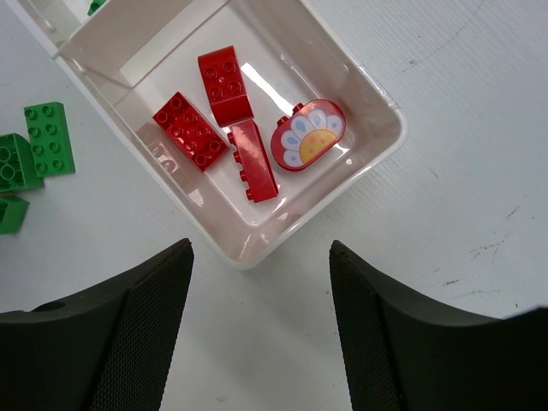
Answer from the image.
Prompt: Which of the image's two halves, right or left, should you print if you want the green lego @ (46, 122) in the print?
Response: left

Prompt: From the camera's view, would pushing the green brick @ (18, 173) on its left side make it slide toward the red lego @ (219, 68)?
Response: yes

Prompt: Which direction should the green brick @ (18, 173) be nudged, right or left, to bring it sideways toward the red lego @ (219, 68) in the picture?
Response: right

